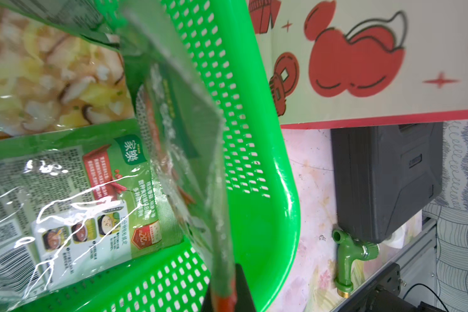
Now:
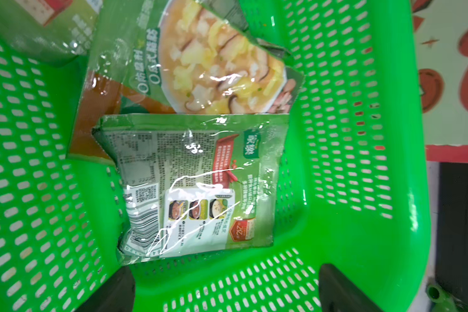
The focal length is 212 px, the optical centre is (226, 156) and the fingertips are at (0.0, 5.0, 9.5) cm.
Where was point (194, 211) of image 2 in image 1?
[79, 234]
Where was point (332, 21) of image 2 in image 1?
[187, 11]
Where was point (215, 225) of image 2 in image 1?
[110, 241]
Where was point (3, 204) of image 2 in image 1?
out of view
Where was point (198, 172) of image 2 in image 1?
[73, 192]
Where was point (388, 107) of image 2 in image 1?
[246, 98]
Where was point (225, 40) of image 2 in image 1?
[51, 44]
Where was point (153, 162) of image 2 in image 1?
[0, 198]
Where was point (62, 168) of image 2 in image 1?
out of view
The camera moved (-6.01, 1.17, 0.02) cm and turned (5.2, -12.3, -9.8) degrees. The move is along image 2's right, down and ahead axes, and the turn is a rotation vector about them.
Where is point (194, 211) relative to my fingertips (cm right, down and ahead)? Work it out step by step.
In image 1: (79, 234)
Lens distortion: small
With the camera's turn undone = (79, 234) rotated by (-5.2, 12.3, 9.8) degrees = (124, 225)
Parallax in x = 124 − 194 = -70 px
Pixels from centre = 124 − 226 = -102 px
Depth = (focal length × move right − pixels from centre × move ahead) / parallax = (212 × (-6.01) − (-102) × 0.02) / (-70) = (-1274.12 − (-2.04)) / (-70) = -1272.08 / (-70) = 18.2 cm
Right of the camera ≈ -2.7 cm
Down from the camera ≈ 4.3 cm
From the fingertips = (right, down, depth) − fingertips = (-2.7, 4.3, 18.2) − (0.0, 5.0, 9.5) = (-2.7, -0.7, 8.7) cm
If I closed now, would that point be between the fingertips? no
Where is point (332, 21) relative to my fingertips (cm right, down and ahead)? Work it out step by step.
In image 1: (187, 11)
Lens distortion: small
With the camera's turn undone = (187, 11) rotated by (-5.2, 12.3, 9.8) degrees = (256, 38)
Parallax in x = 256 − 332 = -76 px
Pixels from centre = 256 − 226 = 30 px
Depth = (focal length × move right − pixels from centre × move ahead) / parallax = (212 × (-6.01) − 30 × 0.02) / (-76) = (-1274.12 − 0.6) / (-76) = -1274.72 / (-76) = 16.8 cm
Right of the camera ≈ 8.5 cm
Down from the camera ≈ -10.1 cm
From the fingertips = (right, down, depth) − fingertips = (8.5, -10.1, 16.8) − (0.0, 5.0, 9.5) = (8.5, -15.1, 7.3) cm
If I closed now, would that point be between the fingertips? no
